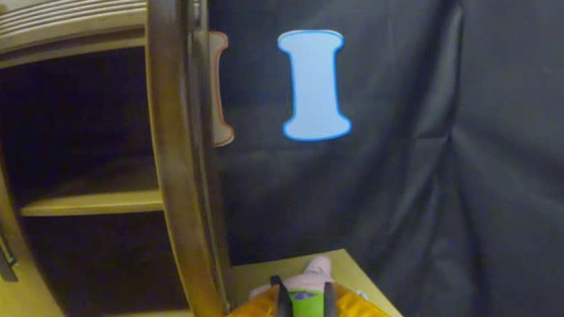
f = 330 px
Please tell me whether point (70,125) or point (415,6) is farther from the camera.
Looks like point (415,6).
What's the as-the-crow-flies distance from point (420,119) to point (527,155) in inches?
Just about 12.9 inches.
Please report the distance between the lens and point (527,155). Measure in inches.
It's about 25.2 inches away.
Which sits closer to the camera, point (109,195) or point (389,151), in this frame?
Point (109,195) is nearer the lens.
what is distance between point (70,125) and point (389,151)
Measure in inches.
32.4 inches
